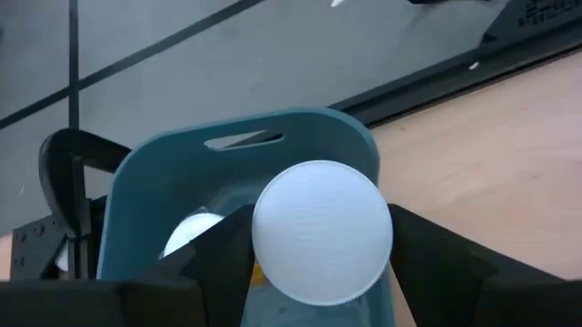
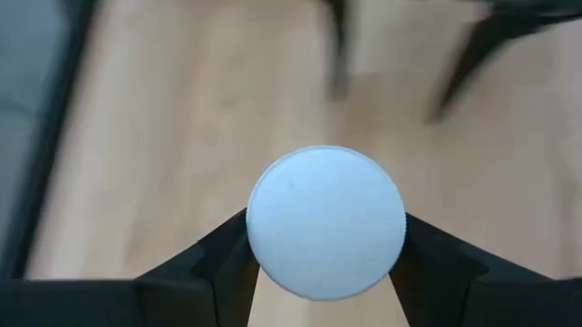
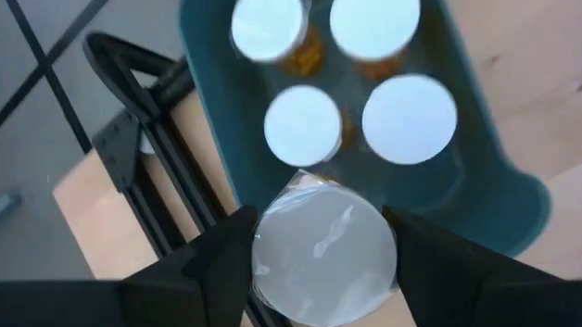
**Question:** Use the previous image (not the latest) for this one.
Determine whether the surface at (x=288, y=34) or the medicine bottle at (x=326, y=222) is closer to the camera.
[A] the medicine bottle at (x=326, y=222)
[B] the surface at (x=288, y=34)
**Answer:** A

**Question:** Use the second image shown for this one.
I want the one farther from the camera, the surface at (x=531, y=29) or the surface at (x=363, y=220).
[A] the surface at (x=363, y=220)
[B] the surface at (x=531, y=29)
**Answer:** B

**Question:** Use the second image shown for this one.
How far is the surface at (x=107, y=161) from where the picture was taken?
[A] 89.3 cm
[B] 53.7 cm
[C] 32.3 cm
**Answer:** C

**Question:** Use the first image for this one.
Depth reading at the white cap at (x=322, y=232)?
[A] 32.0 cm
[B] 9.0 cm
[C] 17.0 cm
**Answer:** B

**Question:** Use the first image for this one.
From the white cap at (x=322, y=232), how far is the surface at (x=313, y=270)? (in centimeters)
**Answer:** 1.2 cm.

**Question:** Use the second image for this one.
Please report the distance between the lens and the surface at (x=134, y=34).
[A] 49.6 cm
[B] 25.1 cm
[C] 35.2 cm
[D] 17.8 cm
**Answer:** C

